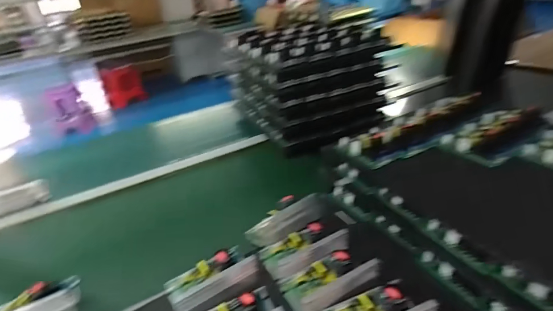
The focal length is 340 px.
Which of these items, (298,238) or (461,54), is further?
(461,54)

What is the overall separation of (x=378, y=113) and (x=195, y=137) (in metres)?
0.700

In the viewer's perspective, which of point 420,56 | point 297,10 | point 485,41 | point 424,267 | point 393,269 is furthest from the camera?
point 297,10

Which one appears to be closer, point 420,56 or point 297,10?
point 420,56

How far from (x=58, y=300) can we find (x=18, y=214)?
37.6 cm

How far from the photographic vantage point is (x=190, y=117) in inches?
51.73

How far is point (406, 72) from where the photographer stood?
1.424m

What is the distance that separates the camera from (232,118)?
1.308 meters

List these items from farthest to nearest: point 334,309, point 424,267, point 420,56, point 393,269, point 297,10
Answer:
point 297,10 → point 420,56 → point 393,269 → point 424,267 → point 334,309

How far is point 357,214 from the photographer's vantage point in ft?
2.131

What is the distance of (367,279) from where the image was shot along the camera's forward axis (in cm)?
50.8

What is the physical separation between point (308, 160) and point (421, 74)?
75.9 cm

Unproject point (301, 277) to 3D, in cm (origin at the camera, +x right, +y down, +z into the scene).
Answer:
(3.9, 19.0, 52.6)

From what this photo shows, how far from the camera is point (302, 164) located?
0.941m

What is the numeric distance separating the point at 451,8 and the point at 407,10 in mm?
839

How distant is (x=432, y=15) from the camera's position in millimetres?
1982

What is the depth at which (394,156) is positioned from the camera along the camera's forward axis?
60.1 cm

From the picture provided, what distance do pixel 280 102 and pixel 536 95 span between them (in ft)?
4.072

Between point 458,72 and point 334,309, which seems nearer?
point 334,309

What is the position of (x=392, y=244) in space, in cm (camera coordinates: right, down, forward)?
(20.6, 15.7, 59.9)

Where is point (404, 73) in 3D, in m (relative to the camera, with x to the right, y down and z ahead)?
(0.538, -0.345, 1.418)

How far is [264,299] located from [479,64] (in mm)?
1093

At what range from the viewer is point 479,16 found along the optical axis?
1.106 m
